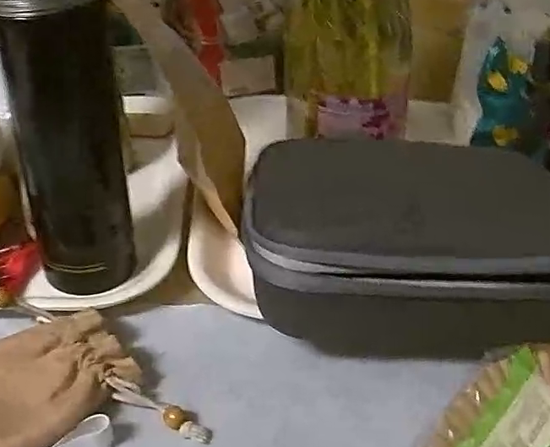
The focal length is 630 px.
point 448,127-point 58,172 closer to camera:
Point 58,172.
point 138,104 vs point 495,114 nearer:
Point 495,114.
line length point 495,114 to point 58,172:
34 centimetres.
farther of point 98,384 and point 27,198:
Point 27,198.
point 383,250 depth estimate:
32 centimetres.
Euclidean point 138,104–point 98,384:
35 centimetres.
